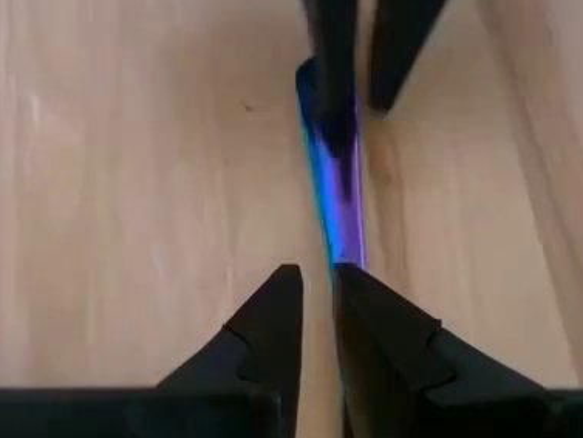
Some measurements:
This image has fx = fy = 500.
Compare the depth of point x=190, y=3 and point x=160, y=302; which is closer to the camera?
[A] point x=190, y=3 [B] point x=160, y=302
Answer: B
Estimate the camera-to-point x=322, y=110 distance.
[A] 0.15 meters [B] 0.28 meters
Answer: A
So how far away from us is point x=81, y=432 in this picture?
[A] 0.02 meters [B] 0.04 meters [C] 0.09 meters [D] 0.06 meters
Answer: B
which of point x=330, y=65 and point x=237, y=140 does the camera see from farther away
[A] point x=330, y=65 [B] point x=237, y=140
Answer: B
